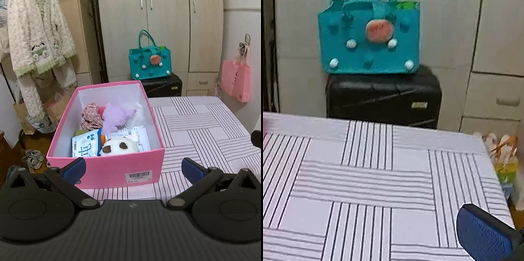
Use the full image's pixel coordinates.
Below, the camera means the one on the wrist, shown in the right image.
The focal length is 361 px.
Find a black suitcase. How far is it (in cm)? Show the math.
Position in the image: (382, 94)
Opposite edges: (325, 86), (441, 98)
Apparent size = √((441 − 325)² + (98 − 86)²) = 117 px
Actual size ≈ 35.2 cm
Depth = focal length × actual size ÷ apparent size = 361 × 35.2 ÷ 117 = 108.6 cm
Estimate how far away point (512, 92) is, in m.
1.242
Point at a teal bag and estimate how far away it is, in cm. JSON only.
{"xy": [368, 39], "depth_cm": 102.3}
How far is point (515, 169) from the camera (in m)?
1.246
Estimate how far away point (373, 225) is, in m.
0.398
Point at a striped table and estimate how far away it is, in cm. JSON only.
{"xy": [373, 204], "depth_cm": 42.8}
